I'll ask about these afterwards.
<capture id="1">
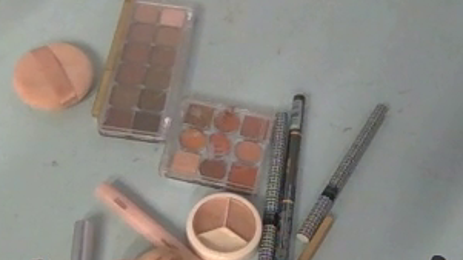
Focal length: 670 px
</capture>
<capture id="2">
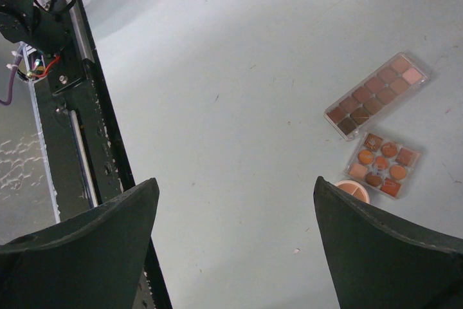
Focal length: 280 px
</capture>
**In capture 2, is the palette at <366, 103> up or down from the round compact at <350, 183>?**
Up.

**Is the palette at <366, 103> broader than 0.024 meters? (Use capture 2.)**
Yes.

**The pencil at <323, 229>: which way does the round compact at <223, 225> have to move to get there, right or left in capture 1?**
Right.

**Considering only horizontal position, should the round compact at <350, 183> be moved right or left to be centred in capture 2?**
Left.

